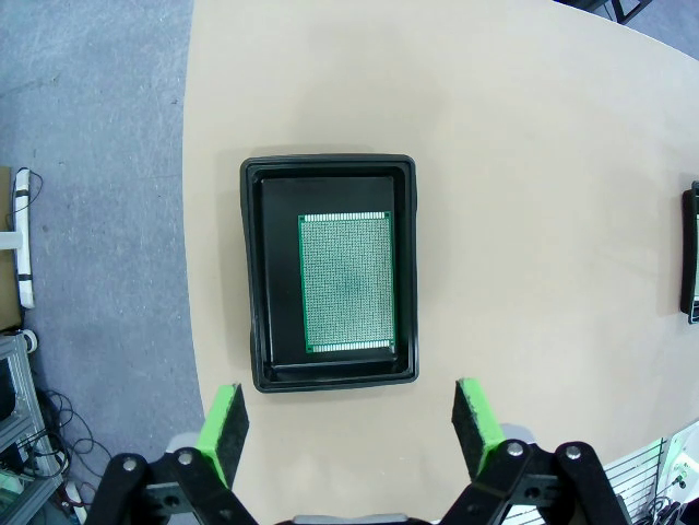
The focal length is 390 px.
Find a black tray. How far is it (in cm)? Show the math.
Location: (282, 188)
Edges: (326, 155), (338, 387)
Size in the image = √((338 − 326)² + (387 − 155)²) = 232 px
Physical size ≈ 19.0 cm
Distance from the camera = focal length × physical size / size in the image = 390 × 19.0 / 232 = 31.9 cm
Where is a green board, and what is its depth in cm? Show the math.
Location: (345, 246)
Edges: (344, 214), (350, 349)
Size in the image = √((350 − 344)² + (349 − 214)²) = 135 px
Physical size ≈ 11.9 cm
Distance from the camera = focal length × physical size / size in the image = 390 × 11.9 / 135 = 34.4 cm
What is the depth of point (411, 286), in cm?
31.9
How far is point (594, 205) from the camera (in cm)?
37.0
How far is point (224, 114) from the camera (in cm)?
31.4
